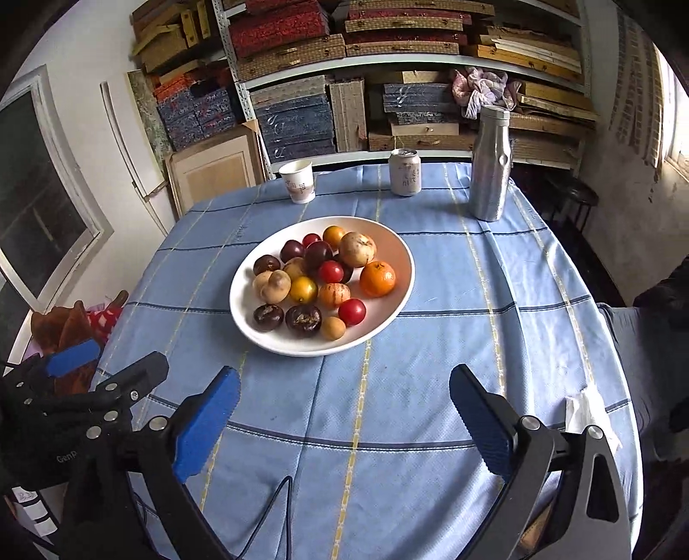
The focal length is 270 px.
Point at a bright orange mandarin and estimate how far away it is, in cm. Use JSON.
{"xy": [378, 279], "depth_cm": 32.0}
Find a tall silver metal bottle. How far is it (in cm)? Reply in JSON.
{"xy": [489, 168], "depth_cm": 36.2}
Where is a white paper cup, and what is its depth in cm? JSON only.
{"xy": [297, 181], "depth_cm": 51.2}
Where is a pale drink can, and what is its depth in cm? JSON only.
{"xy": [405, 172], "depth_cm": 46.9}
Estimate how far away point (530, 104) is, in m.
0.784
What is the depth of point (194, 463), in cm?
6.7
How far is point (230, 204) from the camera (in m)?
0.630
